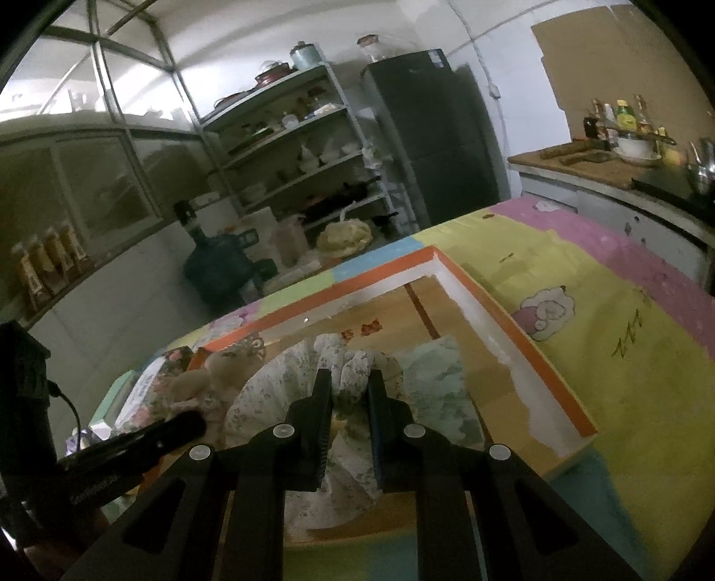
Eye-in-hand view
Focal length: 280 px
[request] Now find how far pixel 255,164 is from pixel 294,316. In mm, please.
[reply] About 2047 mm
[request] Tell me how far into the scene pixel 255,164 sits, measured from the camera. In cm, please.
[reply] About 186.1 cm
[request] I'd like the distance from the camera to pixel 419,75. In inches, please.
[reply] About 49.3 in
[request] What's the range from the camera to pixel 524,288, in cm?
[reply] About 20.3 cm
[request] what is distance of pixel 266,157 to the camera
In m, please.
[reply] About 1.851 m
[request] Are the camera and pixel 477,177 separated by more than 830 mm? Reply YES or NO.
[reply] YES
